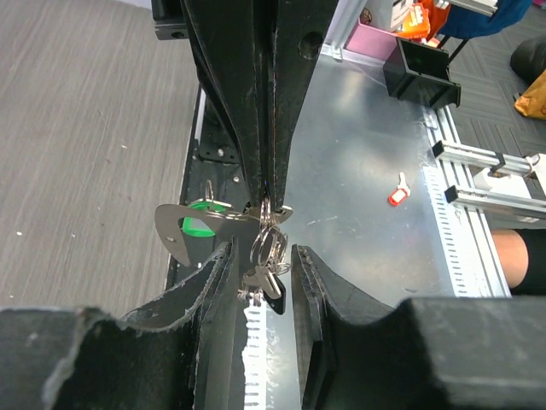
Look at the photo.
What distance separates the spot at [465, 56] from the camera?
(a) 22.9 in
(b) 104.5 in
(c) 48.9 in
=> b
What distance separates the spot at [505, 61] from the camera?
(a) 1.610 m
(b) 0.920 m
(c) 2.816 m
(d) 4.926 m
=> c
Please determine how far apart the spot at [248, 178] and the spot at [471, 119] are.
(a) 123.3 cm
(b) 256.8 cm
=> b
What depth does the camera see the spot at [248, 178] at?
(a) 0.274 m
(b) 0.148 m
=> b
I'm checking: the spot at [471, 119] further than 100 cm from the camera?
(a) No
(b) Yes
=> b
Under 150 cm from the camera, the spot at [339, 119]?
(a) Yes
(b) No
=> a
